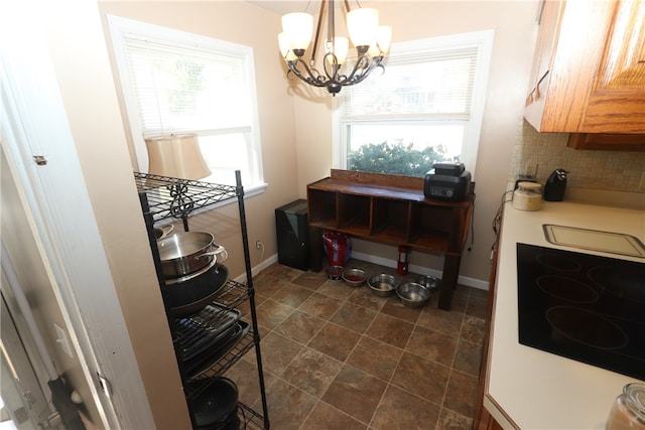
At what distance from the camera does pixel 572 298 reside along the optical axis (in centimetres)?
101

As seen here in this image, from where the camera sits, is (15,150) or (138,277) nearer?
(15,150)

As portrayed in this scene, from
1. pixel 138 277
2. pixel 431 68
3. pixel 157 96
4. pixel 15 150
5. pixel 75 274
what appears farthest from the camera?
pixel 431 68

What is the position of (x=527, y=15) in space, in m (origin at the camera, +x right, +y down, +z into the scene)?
(1.38, -1.34, 1.96)

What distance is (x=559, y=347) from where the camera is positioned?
31.8 inches

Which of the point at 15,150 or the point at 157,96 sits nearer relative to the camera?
the point at 15,150

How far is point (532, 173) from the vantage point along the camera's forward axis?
2.15 meters

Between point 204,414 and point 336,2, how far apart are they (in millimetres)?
2999

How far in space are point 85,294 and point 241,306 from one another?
1.97 metres

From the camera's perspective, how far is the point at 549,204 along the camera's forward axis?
6.49 ft

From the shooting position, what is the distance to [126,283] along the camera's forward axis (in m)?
0.83

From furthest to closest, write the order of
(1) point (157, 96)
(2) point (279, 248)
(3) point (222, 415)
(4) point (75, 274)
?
(2) point (279, 248), (1) point (157, 96), (3) point (222, 415), (4) point (75, 274)

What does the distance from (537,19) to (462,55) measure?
0.49 m

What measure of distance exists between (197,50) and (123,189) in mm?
1798

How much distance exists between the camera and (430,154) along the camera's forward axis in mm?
2615

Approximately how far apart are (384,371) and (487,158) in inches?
70.5

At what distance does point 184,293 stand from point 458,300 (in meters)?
2.30

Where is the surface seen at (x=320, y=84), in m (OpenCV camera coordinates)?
(-0.01, -0.80, 1.79)

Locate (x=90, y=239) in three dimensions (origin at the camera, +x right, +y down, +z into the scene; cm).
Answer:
(-56, 6, 70)

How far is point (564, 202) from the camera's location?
79.3 inches

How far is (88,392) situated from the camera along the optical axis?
0.86m

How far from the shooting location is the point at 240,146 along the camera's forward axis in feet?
8.86

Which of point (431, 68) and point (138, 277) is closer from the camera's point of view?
point (138, 277)
